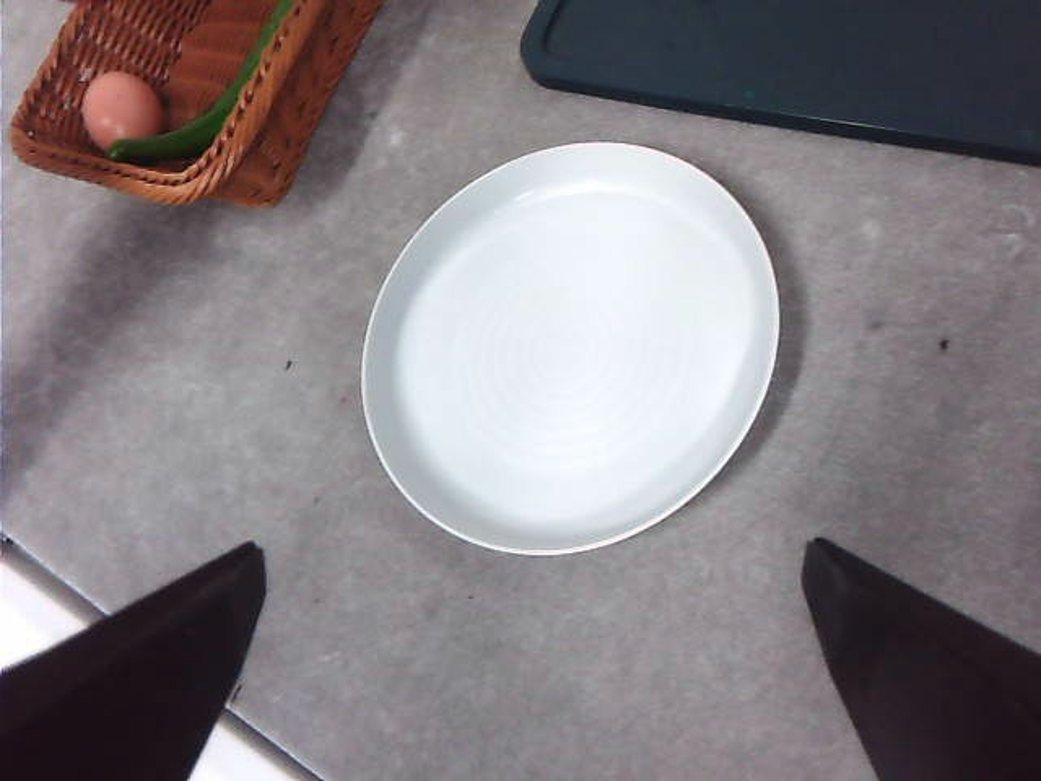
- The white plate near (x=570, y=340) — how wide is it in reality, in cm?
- Best guess: 18.7 centimetres.
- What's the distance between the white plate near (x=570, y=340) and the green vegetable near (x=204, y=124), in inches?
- Close to 9.7 inches.
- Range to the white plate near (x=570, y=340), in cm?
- Approximately 32.7 centimetres.
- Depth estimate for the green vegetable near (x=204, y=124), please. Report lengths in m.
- Maybe 0.406 metres.
